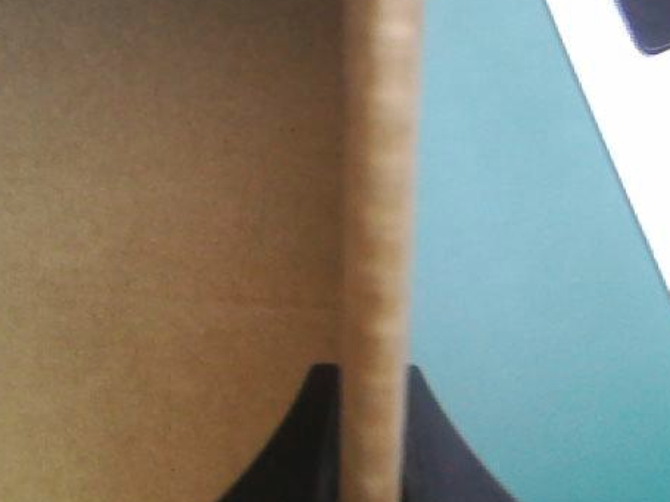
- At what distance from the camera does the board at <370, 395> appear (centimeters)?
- Approximately 7.2 centimeters.
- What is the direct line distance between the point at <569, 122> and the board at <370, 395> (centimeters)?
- Approximately 29.0 centimeters.
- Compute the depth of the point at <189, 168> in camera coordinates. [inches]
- Approximately 6.1 inches.
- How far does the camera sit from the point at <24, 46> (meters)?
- Approximately 0.149 meters.
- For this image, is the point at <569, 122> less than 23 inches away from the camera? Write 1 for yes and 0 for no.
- 1
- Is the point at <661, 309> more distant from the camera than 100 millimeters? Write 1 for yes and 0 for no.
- 1
